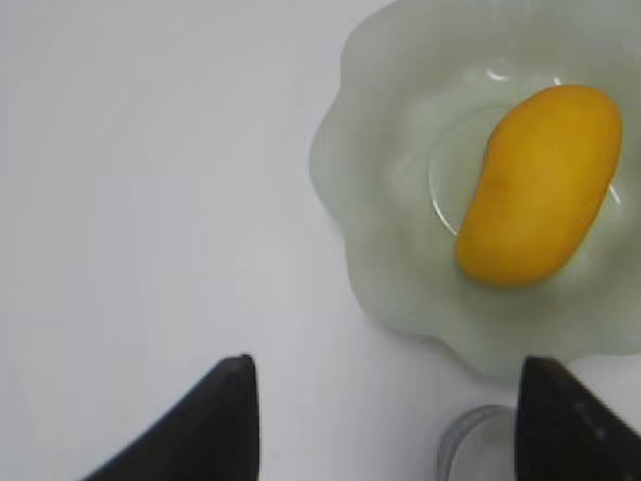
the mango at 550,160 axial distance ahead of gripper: 9.0 inches
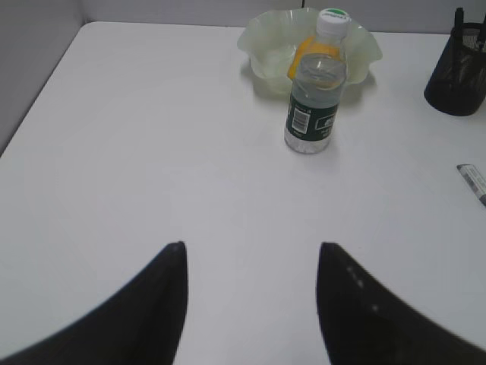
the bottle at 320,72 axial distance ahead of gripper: 12.2 inches
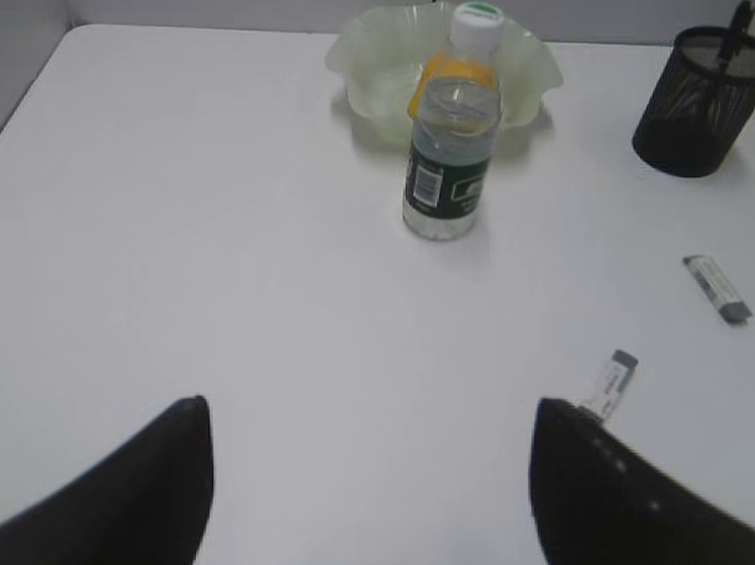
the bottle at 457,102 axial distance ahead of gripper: 12.2 inches
